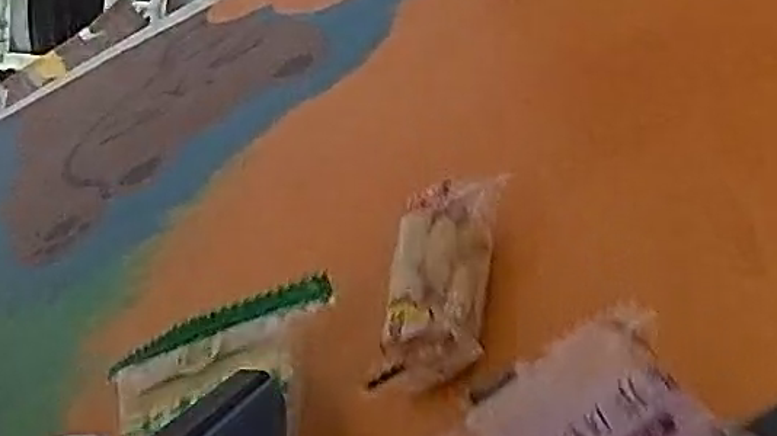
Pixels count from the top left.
If you kept only the pixel columns with index above width / 2, would the panda toilet seat at pixel (x=26, y=2) still be visible?
A: no B: yes

A

Suppose the panda toilet seat at pixel (x=26, y=2) is pushed on its right side, camera view. Does it slide toward the yellow snack at pixel (x=437, y=281)?
A: no B: yes

A

If the camera were focused on the panda toilet seat at pixel (x=26, y=2), would switching to the yellow snack at pixel (x=437, y=281) mean focusing nearer?
A: no B: yes

B

